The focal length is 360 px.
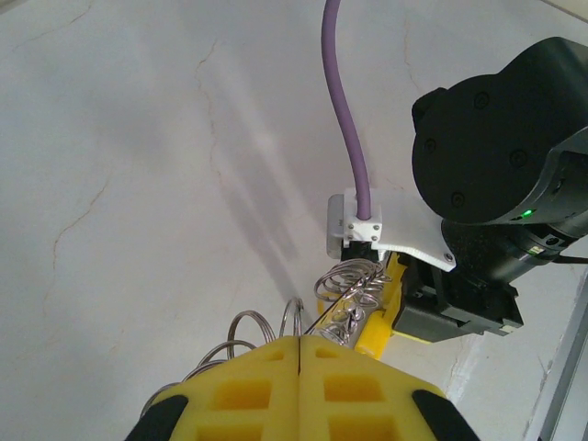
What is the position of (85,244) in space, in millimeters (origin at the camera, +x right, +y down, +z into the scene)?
(-187, 22, 321)

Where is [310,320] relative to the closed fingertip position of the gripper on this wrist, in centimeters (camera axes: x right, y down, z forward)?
(1.2, 5.1, 21.6)

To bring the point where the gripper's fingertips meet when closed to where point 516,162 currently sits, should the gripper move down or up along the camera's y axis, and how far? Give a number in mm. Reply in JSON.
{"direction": "up", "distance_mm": 55}

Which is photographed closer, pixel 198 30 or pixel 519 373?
pixel 519 373

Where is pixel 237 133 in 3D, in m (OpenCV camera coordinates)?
(-0.061, -0.093, 0.390)

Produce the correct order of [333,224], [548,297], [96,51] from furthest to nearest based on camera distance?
1. [96,51]
2. [548,297]
3. [333,224]

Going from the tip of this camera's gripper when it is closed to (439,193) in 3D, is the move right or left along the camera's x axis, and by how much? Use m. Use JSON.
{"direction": "right", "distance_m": 0.060}

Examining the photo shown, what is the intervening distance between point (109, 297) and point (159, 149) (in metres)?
0.155

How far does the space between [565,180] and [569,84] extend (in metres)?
0.033

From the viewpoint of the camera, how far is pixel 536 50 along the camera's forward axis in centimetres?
12.1

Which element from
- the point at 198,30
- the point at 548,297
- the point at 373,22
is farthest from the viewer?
the point at 373,22

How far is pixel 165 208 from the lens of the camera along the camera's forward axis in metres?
0.344

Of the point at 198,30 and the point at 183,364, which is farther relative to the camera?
the point at 198,30

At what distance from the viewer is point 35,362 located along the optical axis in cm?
27.7

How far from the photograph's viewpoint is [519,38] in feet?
1.665

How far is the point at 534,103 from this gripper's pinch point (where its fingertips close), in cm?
11.3

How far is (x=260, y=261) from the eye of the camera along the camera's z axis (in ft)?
1.080

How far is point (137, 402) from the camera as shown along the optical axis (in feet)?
0.889

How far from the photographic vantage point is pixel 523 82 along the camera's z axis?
0.124 m

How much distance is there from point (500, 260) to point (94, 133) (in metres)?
0.383

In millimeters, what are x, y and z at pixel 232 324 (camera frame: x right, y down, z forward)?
(-52, 88, 302)

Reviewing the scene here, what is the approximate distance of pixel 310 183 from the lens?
370 millimetres

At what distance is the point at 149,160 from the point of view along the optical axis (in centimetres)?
36.5

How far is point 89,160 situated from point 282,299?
0.778ft

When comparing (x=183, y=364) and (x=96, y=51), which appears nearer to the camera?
(x=183, y=364)

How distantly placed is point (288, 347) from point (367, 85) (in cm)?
41.5

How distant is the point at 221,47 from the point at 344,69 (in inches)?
6.11
